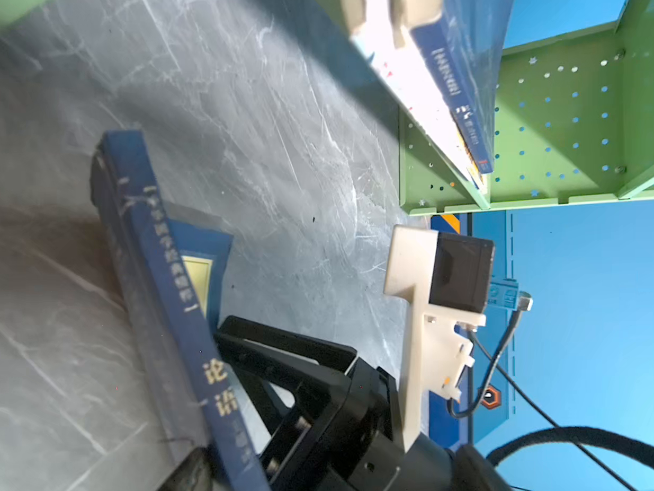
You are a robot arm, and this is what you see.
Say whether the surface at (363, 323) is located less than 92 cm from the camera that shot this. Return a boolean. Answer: true
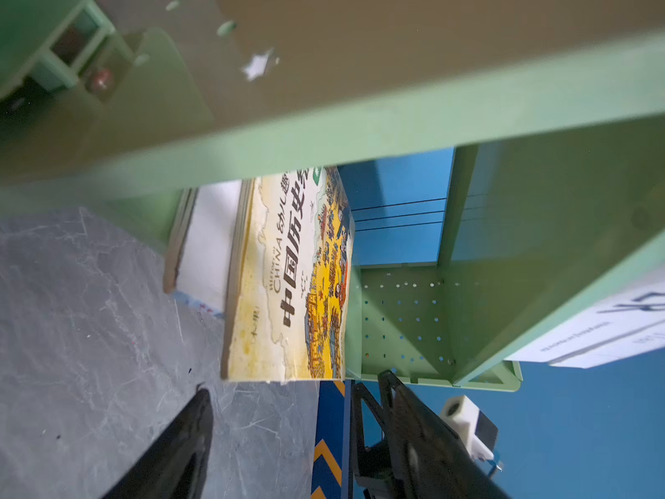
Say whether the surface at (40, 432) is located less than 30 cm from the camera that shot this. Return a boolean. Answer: true
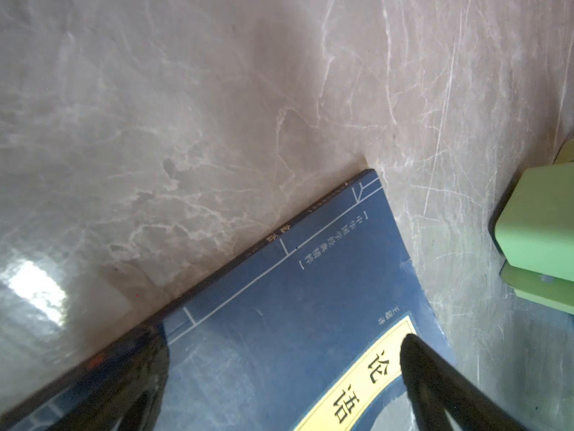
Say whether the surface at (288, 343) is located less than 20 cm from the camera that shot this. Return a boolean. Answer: true
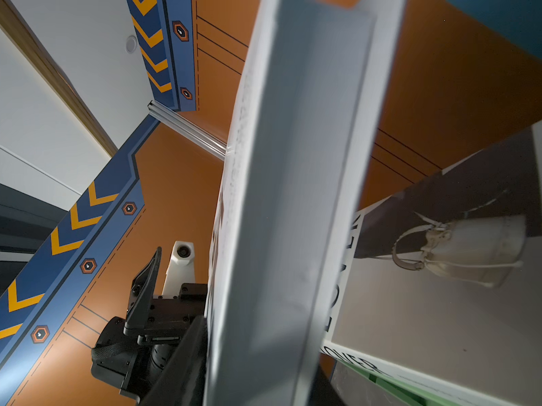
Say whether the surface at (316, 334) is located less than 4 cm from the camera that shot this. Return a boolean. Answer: false
